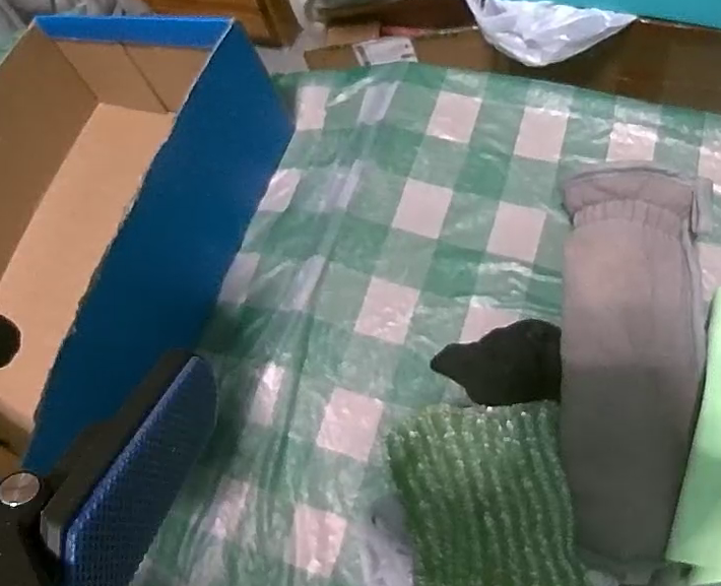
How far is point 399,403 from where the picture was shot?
348mm

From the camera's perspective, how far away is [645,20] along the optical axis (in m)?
0.471

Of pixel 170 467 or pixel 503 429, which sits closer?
pixel 170 467

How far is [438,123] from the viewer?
40.4 cm

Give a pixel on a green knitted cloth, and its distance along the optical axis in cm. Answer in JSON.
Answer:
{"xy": [488, 511], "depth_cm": 24.9}

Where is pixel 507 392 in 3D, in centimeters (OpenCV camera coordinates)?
(7.1, 5.1, 30.5)

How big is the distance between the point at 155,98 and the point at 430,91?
22.7 centimetres

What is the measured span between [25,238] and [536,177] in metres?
0.417

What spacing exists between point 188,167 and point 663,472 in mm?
297

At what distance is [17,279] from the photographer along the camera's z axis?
0.470 m

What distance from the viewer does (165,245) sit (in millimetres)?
344

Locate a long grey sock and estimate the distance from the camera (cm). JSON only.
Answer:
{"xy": [626, 338], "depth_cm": 27.4}

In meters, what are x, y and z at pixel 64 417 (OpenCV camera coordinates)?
(-0.151, 0.068, 0.291)

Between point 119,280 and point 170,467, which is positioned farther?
point 119,280

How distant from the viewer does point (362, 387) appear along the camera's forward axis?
1.160ft

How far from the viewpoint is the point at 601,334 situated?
0.278m

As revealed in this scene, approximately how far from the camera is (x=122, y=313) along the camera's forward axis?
1.052 ft

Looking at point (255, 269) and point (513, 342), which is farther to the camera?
point (255, 269)

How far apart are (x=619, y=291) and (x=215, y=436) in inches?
9.38
